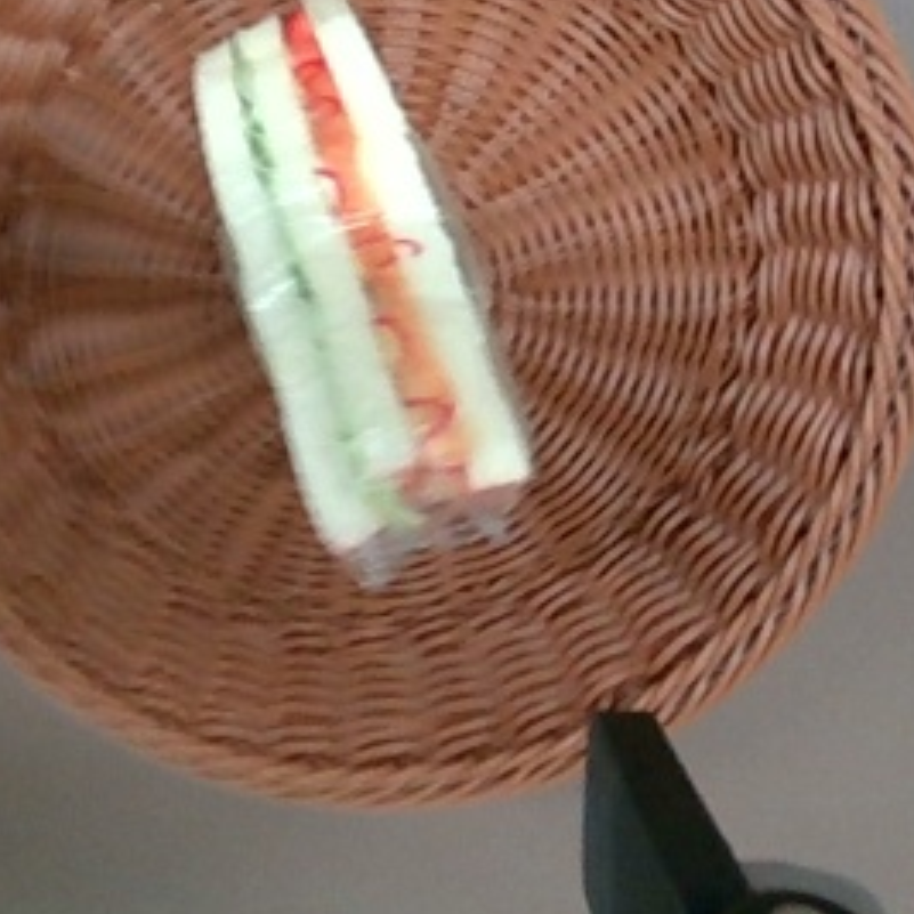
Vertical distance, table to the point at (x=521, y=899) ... 0.0 cm
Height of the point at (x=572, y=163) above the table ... 1.6 cm
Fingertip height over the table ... 25.0 cm
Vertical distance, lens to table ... 39.7 cm
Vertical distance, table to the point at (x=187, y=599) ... 1.8 cm
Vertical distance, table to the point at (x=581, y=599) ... 2.1 cm
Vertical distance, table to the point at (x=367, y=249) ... 9.4 cm
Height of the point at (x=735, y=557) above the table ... 4.1 cm
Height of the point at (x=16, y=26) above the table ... 3.5 cm
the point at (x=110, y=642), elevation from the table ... 3.9 cm
